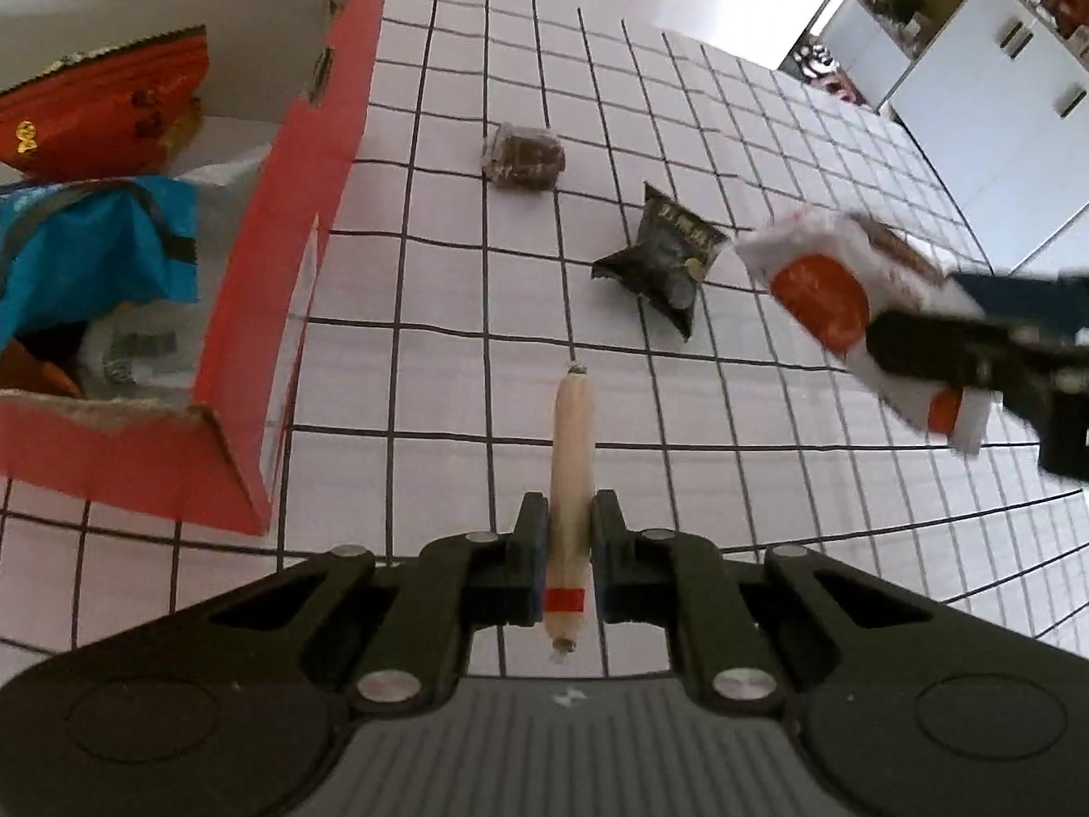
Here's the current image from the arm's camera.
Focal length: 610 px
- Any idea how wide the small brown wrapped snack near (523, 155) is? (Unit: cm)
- Approx. 4.2 cm
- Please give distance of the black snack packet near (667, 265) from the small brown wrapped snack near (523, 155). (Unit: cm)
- Approx. 8.8 cm
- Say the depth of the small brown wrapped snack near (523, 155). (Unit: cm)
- Approx. 28.0 cm
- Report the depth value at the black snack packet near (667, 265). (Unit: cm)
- Approx. 26.5 cm
